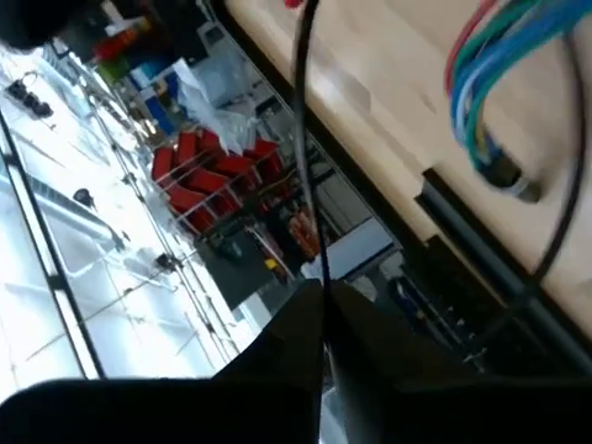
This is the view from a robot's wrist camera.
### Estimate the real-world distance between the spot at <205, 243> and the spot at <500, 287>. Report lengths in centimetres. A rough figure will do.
288

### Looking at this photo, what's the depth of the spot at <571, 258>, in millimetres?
227

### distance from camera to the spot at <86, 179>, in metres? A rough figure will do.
4.43

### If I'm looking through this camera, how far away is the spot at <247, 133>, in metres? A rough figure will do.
2.11

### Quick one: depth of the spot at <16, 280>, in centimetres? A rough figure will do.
328

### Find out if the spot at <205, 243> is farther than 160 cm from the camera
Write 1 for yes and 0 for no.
1

